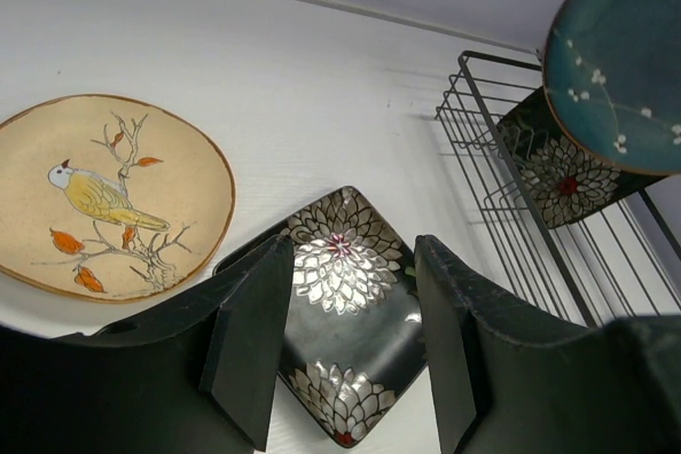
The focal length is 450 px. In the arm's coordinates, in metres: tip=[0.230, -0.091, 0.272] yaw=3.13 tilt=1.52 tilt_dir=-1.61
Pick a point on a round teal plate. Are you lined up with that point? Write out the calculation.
Round teal plate: pixel (638, 60)
Going straight down, the gripper lands at: (209, 393)
Error right in the image ≈ 0.296 m
Error up in the image ≈ 0.273 m
Image right, in the arm's axes = (cos(yaw), sin(yaw)) = (cos(3.13), sin(3.13)) = (-1.000, 0.012)
Image up, in the arm's axes = (-sin(yaw), cos(yaw)) = (-0.012, -1.000)
Move = error right * image right + error up * image up = 0.296 * (-1.000, 0.012) + 0.273 * (-0.012, -1.000) = (-0.299, -0.269) m
Goal = tip + move = (0.230, -0.091) + (-0.299, -0.269) = (-0.069, -0.360) m
Distance to move = sqrt((-0.299)^2 + (-0.269)^2) = 0.402 m
Lined up (within 0.02 m)? 0.402 >= 0.02, so no
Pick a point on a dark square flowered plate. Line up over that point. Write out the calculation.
Dark square flowered plate: pixel (352, 355)
Going straight down, the gripper lands at: (209, 393)
Error right in the image ≈ 0.119 m
Error up in the image ≈ 0.042 m
Image right, in the arm's axes = (cos(yaw), sin(yaw)) = (cos(3.13), sin(3.13)) = (-1.000, 0.012)
Image up, in the arm's axes = (-sin(yaw), cos(yaw)) = (-0.012, -1.000)
Move = error right * image right + error up * image up = 0.119 * (-1.000, 0.012) + 0.042 * (-0.012, -1.000) = (-0.120, -0.041) m
Goal = tip + move = (0.230, -0.091) + (-0.120, -0.041) = (0.110, -0.132) m
Distance to move = sqrt((-0.120)^2 + (-0.041)^2) = 0.127 m
Already lined up (within 0.02 m)? 0.127 >= 0.02, so no
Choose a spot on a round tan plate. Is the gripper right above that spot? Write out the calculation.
Round tan plate: pixel (118, 193)
Going straight down, the gripper lands at: (209, 393)
Error right in the image ≈ -0.109 m
Error up in the image ≈ 0.153 m
Image right, in the arm's axes = (cos(yaw), sin(yaw)) = (cos(3.13), sin(3.13)) = (-1.000, 0.012)
Image up, in the arm's axes = (-sin(yaw), cos(yaw)) = (-0.012, -1.000)
Move = error right * image right + error up * image up = -0.109 * (-1.000, 0.012) + 0.153 * (-0.012, -1.000) = (0.107, -0.154) m
Goal = tip + move = (0.230, -0.091) + (0.107, -0.154) = (0.337, -0.245) m
Distance to move = sqrt(0.107^2 + (-0.154)^2) = 0.188 m
Lined up (within 0.02 m)? 0.188 >= 0.02, so no
